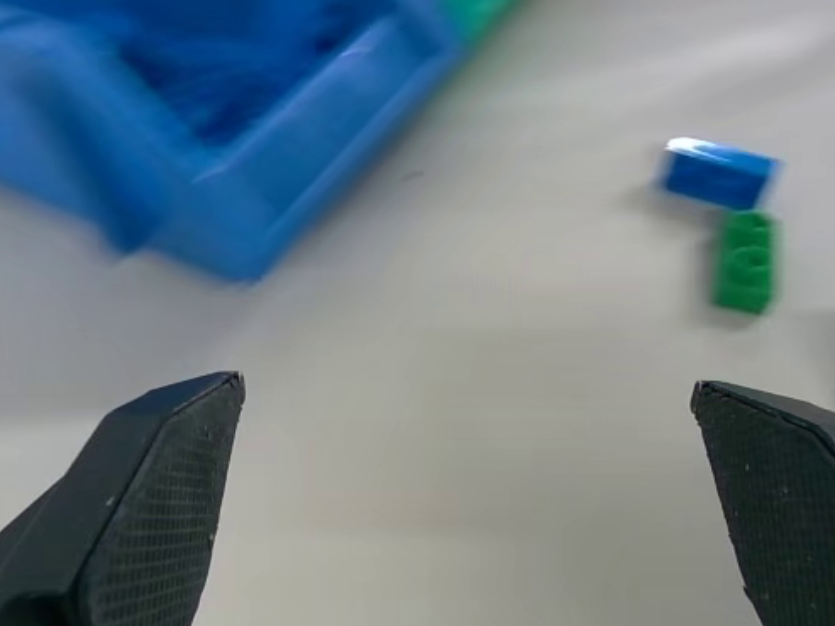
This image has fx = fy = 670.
The actual distance between the green block at (746, 280) and the blue block at (703, 170) is close to 2 inches.
